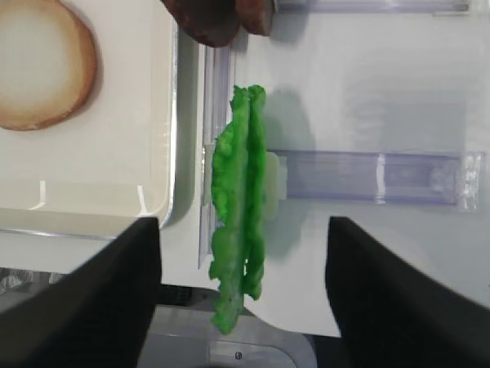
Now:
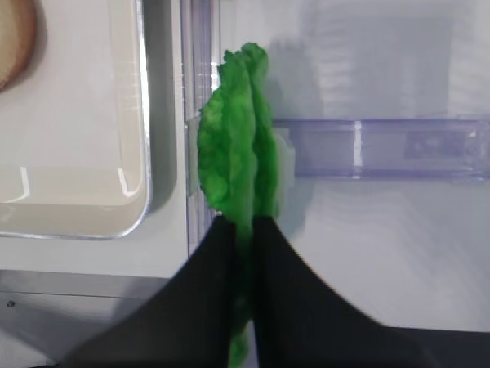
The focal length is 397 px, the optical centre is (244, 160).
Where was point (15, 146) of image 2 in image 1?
[68, 165]
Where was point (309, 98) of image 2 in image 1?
[304, 134]
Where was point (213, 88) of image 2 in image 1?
[227, 123]
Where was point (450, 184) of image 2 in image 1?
[422, 210]
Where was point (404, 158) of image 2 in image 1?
[382, 186]
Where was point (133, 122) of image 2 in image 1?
[163, 148]
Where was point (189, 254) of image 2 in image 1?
[199, 263]
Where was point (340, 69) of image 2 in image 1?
[328, 111]
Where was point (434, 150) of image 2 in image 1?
[406, 180]
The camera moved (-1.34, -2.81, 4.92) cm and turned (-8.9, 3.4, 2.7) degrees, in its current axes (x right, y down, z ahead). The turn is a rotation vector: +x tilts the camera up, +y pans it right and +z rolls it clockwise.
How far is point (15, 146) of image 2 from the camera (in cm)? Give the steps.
Match in image 1: (68, 165)
Lens distortion: small
With the camera's turn undone = (68, 165) rotated by (8.9, -3.4, -2.7) degrees = (36, 111)
Disparity in y = 111 − 146 = -35 px
Pixels from centre = 111 − 160 = -49 px
Depth = (focal length × move down − pixels from centre × move ahead) ÷ disparity = (397 × (-2.81) − (-49) × 4.92) ÷ (-35) = (-1115.57 − (-241.08)) ÷ (-35) = -874.49 ÷ (-35) = 25.0 cm
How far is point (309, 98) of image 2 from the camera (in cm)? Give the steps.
Match in image 1: (304, 134)
Lens distortion: small
With the camera's turn undone = (304, 134) rotated by (8.9, -3.4, -2.7) degrees = (278, 69)
Disparity in x = 278 − 309 = -31 px
Pixels from centre = 278 − 244 = 34 px
Depth = (focal length × move right − pixels from centre × move ahead) ÷ disparity = (397 × (-1.34) − 34 × 4.92) ÷ (-31) = (-531.98 − 167.28) ÷ (-31) = -699.26 ÷ (-31) = 22.6 cm
